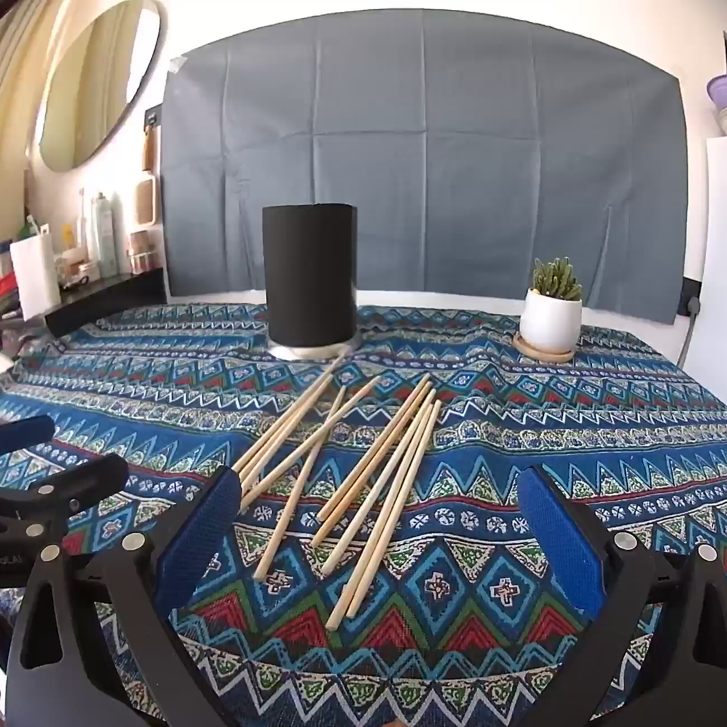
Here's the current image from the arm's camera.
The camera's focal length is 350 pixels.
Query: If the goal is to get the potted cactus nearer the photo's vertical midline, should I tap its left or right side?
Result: right
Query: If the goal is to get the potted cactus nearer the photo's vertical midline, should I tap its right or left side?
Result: right
